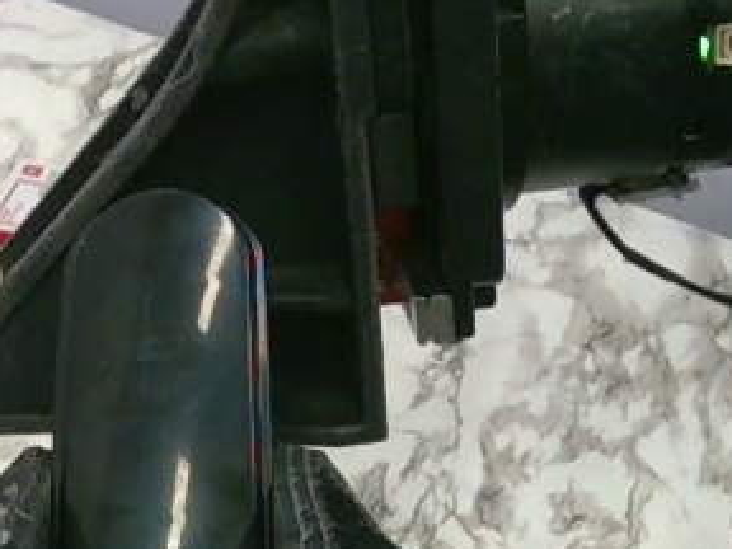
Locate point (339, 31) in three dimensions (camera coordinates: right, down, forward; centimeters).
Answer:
(-0.4, -3.3, 15.4)

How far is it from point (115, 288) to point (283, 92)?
0.141 feet

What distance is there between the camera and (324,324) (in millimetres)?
176

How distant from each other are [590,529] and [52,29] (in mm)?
501

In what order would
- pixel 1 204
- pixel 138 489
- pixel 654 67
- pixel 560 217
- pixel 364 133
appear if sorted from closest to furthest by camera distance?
1. pixel 138 489
2. pixel 364 133
3. pixel 654 67
4. pixel 1 204
5. pixel 560 217

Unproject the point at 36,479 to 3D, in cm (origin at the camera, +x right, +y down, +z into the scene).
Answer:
(-3.8, 2.4, 12.3)

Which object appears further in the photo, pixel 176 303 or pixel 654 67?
pixel 654 67

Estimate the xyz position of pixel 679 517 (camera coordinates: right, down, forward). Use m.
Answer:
(0.143, 0.113, 0.523)

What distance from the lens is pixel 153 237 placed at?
0.147 m

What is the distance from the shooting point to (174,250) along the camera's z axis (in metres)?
0.146

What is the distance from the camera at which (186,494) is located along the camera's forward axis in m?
0.127

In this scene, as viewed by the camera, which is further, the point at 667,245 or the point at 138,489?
the point at 667,245

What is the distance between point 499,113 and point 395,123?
17 millimetres

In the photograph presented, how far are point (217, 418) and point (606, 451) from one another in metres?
0.437

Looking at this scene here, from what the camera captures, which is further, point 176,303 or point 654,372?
point 654,372

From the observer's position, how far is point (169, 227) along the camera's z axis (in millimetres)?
148

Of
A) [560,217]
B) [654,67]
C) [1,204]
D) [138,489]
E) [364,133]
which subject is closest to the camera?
[138,489]

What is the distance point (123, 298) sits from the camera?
0.142 meters

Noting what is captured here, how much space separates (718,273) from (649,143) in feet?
1.686

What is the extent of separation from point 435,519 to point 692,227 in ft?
1.052

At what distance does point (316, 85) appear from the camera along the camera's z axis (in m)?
0.167

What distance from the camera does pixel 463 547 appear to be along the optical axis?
48.0cm

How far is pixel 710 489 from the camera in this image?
0.542 metres
